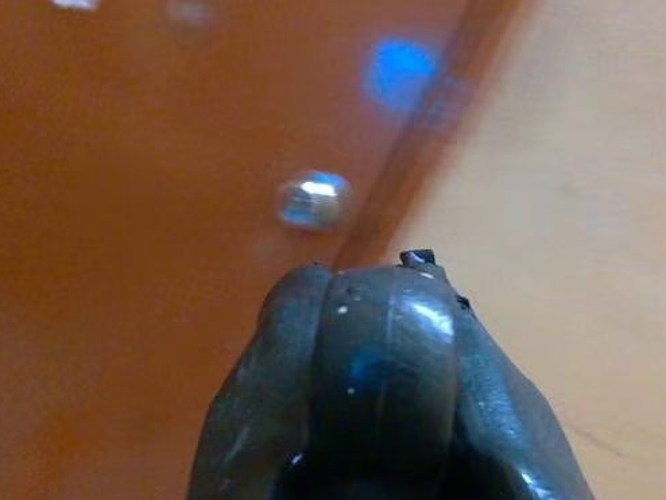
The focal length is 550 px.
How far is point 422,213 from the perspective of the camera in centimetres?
53.8

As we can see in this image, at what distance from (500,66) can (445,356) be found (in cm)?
49.0

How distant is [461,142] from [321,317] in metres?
0.480

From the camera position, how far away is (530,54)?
1.593 ft

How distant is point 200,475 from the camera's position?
63 millimetres

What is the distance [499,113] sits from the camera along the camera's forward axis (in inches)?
19.71

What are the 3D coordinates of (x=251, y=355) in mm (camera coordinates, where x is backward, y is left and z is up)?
(-71, 11, -14)

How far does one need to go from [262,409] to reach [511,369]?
3.2cm

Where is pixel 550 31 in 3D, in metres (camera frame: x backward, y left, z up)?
(-0.476, -0.189, 0.190)

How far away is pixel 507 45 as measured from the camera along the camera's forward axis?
49.2 centimetres

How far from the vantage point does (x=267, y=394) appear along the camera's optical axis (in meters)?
0.063

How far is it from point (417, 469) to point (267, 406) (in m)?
0.018

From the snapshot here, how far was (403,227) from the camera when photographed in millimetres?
523

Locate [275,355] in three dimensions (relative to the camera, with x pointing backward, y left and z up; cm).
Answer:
(-6.7, 0.7, -1.3)

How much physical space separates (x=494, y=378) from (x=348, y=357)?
0.062 ft

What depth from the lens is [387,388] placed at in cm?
5.7

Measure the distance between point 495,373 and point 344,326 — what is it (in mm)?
20

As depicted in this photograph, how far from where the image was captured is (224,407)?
0.068 metres
